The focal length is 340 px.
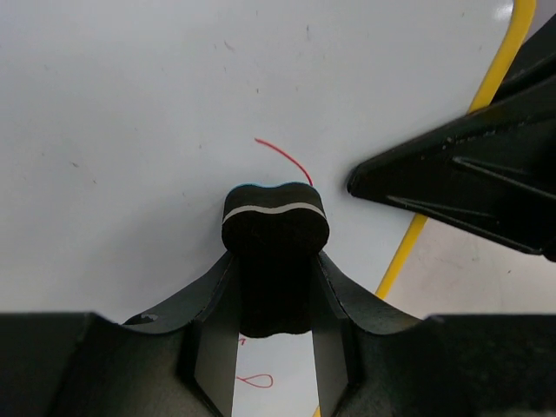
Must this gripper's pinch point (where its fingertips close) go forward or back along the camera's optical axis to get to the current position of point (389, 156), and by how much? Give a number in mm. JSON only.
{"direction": "back", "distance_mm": 22}

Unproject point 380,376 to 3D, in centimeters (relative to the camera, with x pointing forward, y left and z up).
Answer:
(5.6, -1.6, -2.7)

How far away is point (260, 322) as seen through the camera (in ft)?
0.478

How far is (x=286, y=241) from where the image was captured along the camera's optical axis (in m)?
0.131

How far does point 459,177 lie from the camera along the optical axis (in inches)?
4.98

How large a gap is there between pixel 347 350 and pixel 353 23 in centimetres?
9.7

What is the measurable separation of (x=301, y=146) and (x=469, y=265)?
1.115 feet

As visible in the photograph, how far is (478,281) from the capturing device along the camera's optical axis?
38.3 cm

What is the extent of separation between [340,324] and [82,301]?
13.5 cm

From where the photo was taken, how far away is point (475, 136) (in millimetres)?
120

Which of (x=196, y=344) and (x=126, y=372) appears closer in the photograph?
(x=126, y=372)

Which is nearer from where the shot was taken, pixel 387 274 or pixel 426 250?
pixel 387 274

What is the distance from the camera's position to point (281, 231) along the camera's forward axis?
0.130 meters

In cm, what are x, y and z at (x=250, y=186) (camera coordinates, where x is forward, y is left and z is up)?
(13.8, 1.2, 1.1)

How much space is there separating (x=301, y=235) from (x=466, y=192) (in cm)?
6.7

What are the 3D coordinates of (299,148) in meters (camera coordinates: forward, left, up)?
(0.132, -0.007, 0.025)

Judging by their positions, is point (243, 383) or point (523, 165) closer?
point (523, 165)

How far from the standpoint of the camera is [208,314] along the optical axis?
0.078 metres

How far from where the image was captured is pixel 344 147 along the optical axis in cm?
13.2

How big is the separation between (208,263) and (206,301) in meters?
0.070

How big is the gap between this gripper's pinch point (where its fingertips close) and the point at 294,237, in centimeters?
2.2

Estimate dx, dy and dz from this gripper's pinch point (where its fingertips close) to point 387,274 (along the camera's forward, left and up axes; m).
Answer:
(0.018, -0.055, -0.012)

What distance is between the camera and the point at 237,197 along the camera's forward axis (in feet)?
0.441

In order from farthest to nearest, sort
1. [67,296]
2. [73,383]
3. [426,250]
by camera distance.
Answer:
1. [426,250]
2. [67,296]
3. [73,383]

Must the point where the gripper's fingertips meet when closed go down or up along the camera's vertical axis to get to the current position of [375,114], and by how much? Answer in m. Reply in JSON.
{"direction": "up", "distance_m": 0.054}

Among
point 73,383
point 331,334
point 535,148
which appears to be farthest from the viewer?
point 535,148
